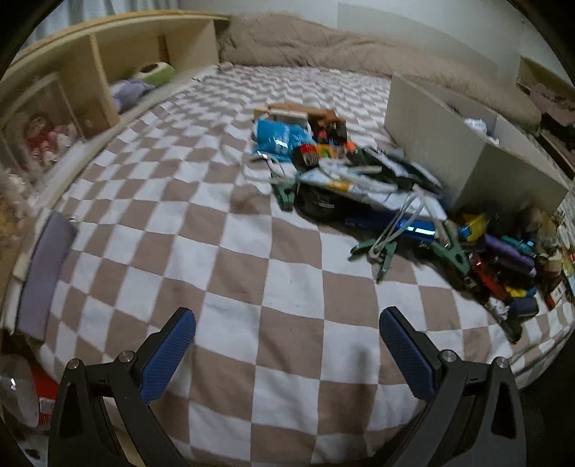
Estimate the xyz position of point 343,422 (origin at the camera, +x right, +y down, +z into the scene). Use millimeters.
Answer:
(35, 107, 99)

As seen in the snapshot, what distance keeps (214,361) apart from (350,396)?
0.09 meters

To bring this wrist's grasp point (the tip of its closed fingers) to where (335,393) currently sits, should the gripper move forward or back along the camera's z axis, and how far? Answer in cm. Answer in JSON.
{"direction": "back", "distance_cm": 2.2}

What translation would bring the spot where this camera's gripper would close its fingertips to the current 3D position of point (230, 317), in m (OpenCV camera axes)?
(-0.035, 0.011, 0.003)

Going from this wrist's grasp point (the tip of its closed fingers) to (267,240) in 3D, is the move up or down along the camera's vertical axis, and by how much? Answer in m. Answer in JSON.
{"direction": "up", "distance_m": 0.040}

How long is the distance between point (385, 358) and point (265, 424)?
0.281ft

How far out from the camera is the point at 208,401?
0.334 feet

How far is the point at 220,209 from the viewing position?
0.19m

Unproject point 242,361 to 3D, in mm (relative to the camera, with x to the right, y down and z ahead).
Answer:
(-26, 69, 118)

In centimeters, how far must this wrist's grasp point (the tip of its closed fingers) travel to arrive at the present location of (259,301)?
2.0

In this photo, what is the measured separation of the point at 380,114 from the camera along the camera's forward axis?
16.00 inches

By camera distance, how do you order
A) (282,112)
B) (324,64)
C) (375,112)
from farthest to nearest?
(324,64)
(375,112)
(282,112)

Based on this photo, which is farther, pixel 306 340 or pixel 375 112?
pixel 375 112

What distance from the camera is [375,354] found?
122mm

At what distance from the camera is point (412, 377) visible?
67 millimetres

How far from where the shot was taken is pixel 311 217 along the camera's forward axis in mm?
190

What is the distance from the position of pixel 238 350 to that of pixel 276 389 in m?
0.03

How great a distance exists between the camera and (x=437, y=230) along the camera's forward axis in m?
0.16

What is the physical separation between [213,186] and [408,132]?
0.950 feet

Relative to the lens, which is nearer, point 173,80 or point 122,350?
point 122,350

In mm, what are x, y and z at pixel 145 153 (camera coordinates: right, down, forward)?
(-210, -139, 261)

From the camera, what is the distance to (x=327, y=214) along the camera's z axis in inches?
7.27

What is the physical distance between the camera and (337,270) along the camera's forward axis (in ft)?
0.52

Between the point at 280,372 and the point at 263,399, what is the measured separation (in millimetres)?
20

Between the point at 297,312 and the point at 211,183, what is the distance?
156 millimetres

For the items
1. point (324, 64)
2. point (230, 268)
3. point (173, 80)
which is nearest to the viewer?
point (230, 268)
